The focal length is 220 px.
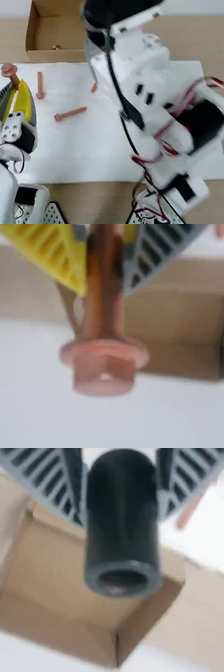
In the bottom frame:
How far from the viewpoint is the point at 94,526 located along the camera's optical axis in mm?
109

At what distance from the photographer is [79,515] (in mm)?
120

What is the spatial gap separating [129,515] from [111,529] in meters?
0.011

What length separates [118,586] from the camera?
0.387ft

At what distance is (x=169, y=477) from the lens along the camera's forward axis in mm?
99

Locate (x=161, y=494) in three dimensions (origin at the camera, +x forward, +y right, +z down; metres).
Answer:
(0.108, 0.024, -0.032)

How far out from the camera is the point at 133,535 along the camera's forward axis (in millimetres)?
100

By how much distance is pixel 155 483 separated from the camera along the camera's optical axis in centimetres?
11.8

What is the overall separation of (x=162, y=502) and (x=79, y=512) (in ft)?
0.145

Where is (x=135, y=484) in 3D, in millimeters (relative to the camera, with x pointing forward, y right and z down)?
(111, 12, -38)

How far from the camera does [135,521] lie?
103 millimetres

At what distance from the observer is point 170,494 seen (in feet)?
0.349

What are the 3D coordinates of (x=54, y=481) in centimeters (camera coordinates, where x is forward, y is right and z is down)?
(9.9, -2.7, -3.7)

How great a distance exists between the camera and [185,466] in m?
0.094

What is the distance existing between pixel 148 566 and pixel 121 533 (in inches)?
0.77
